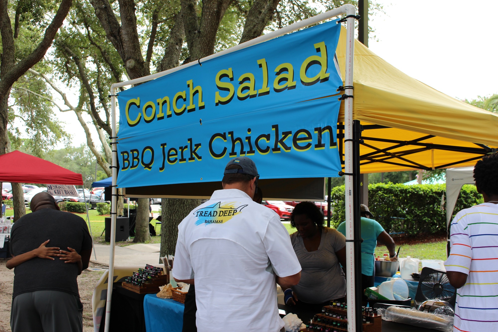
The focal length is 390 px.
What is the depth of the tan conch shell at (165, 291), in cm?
359.8
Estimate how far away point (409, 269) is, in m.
4.711
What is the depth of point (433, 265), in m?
4.465
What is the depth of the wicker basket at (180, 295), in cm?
342.0
